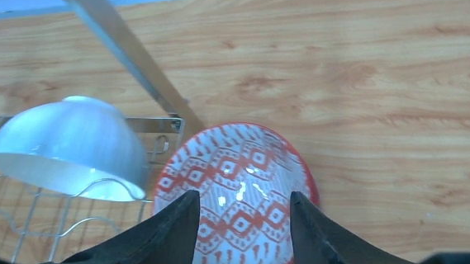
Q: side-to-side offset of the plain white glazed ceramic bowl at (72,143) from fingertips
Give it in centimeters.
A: Approximately 12.1 cm to the left.
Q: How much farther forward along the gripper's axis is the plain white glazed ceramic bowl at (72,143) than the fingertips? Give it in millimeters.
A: About 67 mm, forward only.
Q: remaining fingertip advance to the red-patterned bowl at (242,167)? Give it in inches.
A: Approximately 3.2 in.
